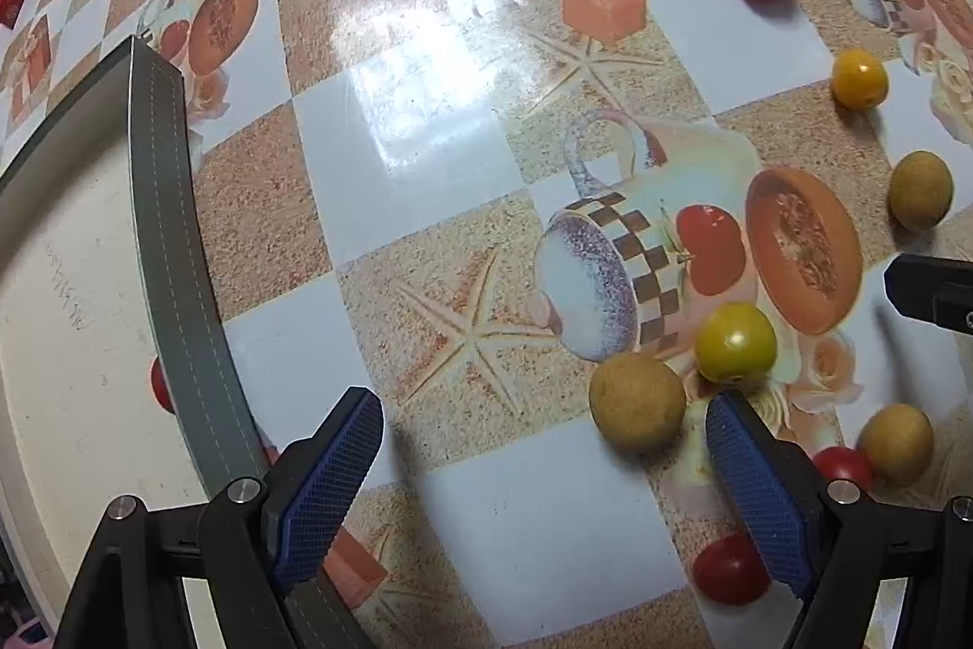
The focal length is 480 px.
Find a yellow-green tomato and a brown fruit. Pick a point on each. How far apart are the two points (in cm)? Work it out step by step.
Yellow-green tomato: pixel (734, 343), depth ≈ 11.0 cm
Brown fruit: pixel (638, 402), depth ≈ 10.5 cm
Gap across the image ≈ 2.8 cm
Depth gap = 11.0 - 10.5 = 0.5 cm
Total distance = √(gap across the image² + depth gap²) = √(2.8² + 0.5²) = 2.8 cm
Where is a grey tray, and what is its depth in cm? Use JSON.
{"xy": [168, 231], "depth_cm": 11.7}
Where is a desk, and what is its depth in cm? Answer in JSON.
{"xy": [400, 101], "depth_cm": 14.0}
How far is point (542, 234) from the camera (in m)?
0.132
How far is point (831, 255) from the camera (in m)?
0.129
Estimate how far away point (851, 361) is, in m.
0.124
